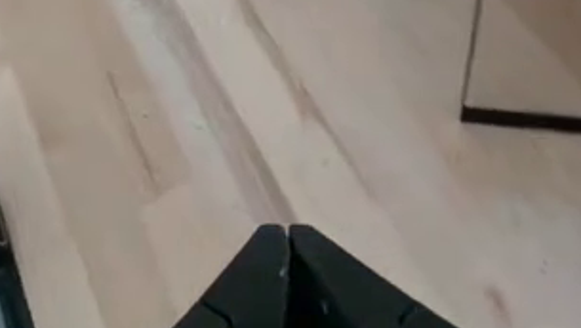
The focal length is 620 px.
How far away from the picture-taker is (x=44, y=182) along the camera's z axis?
0.446m

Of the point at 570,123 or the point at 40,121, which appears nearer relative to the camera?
the point at 570,123

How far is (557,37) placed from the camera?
1.338 ft

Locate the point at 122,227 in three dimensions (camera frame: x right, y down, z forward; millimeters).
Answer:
(-117, 44, 419)

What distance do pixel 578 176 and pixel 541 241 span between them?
0.045 metres

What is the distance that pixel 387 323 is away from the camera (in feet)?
0.228

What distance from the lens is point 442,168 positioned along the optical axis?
0.391 m

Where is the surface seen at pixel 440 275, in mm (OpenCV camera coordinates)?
(85, 64, 368)

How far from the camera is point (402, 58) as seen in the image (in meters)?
0.424

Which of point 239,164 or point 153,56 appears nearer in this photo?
point 239,164

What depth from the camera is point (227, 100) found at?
0.440 m

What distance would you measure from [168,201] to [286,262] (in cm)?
34.1

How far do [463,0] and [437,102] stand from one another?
7.9 cm

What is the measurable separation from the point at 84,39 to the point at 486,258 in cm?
34.4

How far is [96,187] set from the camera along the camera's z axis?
43.5 centimetres

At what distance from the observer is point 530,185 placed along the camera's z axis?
1.237ft

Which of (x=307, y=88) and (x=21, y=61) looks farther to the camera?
(x=21, y=61)

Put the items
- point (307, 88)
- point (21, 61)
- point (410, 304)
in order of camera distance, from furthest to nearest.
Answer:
point (21, 61)
point (307, 88)
point (410, 304)

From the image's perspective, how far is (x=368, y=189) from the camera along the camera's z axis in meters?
0.395

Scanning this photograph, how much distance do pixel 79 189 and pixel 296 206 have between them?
162 mm

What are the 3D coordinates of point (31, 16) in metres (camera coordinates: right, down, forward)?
(-0.226, -0.129, 0.512)

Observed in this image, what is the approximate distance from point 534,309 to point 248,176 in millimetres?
186

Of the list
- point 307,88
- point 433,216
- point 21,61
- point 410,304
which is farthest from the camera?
point 21,61
